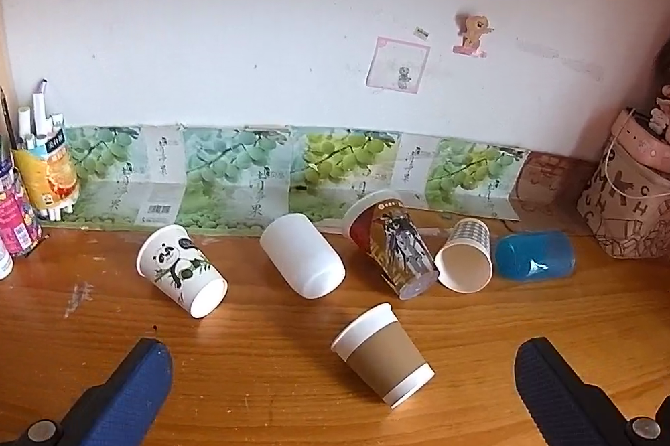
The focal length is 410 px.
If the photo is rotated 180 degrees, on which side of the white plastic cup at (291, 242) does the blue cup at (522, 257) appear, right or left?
Left.

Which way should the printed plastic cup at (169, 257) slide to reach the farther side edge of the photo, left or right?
Right.

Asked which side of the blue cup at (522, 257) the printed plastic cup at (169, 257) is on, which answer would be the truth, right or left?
Left.

